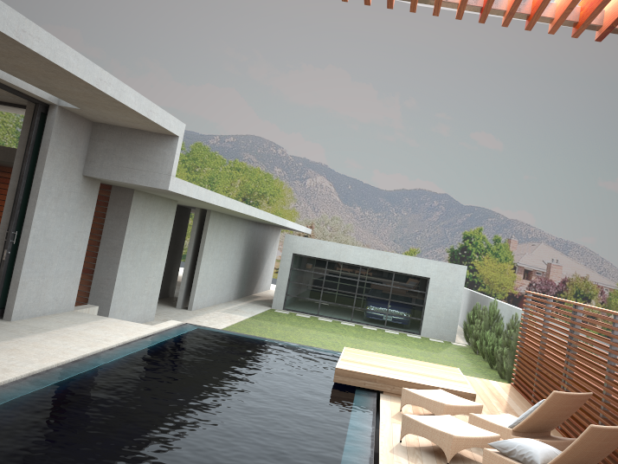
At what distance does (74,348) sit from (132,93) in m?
3.46

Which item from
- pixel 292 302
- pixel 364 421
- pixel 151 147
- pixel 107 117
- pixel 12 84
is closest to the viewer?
pixel 364 421

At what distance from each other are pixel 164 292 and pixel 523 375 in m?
14.2

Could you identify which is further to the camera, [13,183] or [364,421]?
[13,183]

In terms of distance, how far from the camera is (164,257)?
1881 cm

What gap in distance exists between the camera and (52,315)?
12.9 meters

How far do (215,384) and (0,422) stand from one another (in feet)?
11.0

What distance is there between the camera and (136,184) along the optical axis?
13084mm

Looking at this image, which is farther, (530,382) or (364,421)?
(530,382)

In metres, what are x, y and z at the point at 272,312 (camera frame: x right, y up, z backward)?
(-1.26, -2.78, -26.83)

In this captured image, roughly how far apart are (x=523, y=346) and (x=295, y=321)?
1196 cm

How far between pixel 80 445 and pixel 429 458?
3394 millimetres

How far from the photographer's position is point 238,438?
7.34m

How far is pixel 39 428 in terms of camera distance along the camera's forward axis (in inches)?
261

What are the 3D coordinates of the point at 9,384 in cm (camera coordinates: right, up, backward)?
(-297, -151, -789)

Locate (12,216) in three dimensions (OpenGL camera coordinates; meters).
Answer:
(-4.34, 0.23, -11.46)

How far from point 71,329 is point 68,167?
2591mm

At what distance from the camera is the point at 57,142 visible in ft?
38.9

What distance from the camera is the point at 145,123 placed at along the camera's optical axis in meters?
11.9

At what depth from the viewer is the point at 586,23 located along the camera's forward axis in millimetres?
3317

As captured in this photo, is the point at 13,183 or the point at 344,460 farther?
the point at 13,183

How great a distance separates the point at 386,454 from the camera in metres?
7.63

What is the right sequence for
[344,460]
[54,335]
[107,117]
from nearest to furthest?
[344,460]
[54,335]
[107,117]
